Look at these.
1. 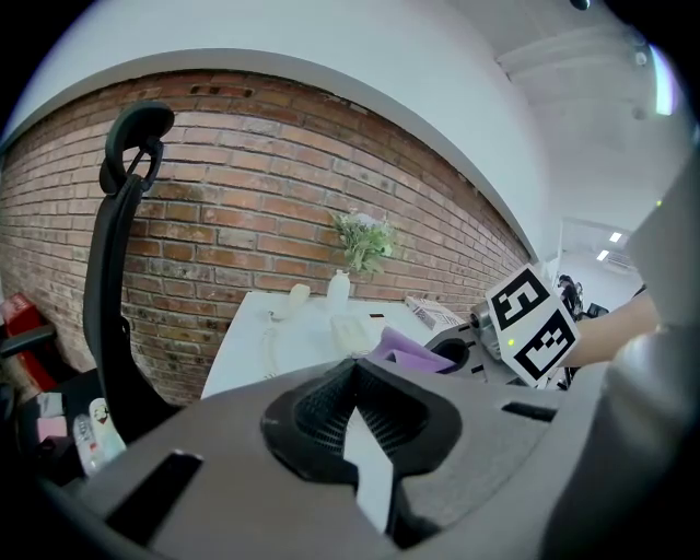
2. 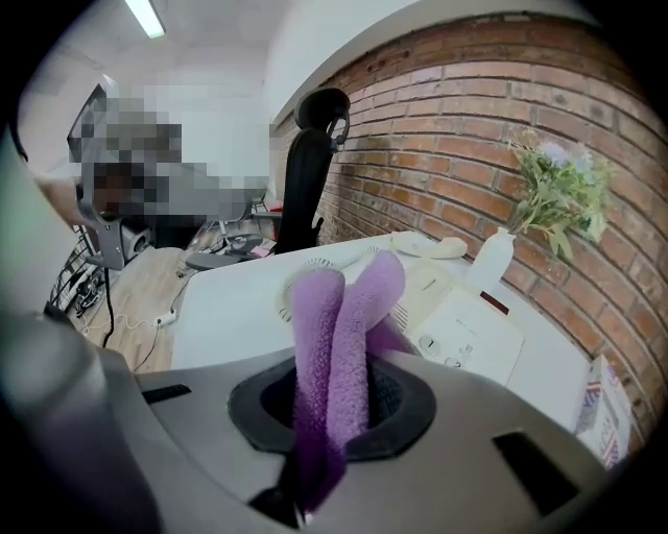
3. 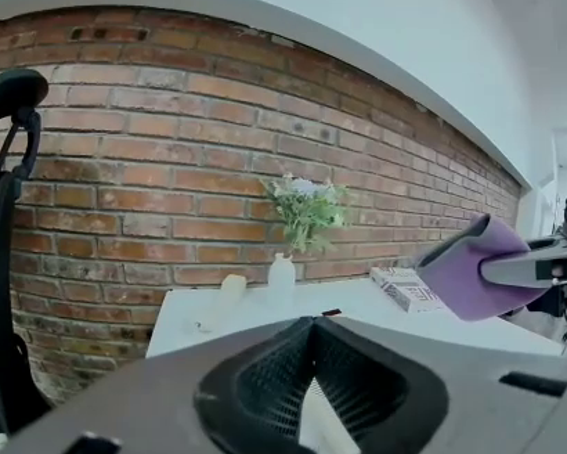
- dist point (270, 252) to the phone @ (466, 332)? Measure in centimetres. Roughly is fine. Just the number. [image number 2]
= 91
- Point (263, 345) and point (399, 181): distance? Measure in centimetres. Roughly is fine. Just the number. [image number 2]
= 58
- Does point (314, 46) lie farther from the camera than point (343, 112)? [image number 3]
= No
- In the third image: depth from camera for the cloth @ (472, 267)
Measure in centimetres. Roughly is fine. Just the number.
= 17
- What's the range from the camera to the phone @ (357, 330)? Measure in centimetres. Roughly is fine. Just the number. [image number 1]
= 30
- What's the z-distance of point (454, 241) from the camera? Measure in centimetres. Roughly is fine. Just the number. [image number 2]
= 33
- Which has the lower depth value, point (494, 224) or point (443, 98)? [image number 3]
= point (494, 224)
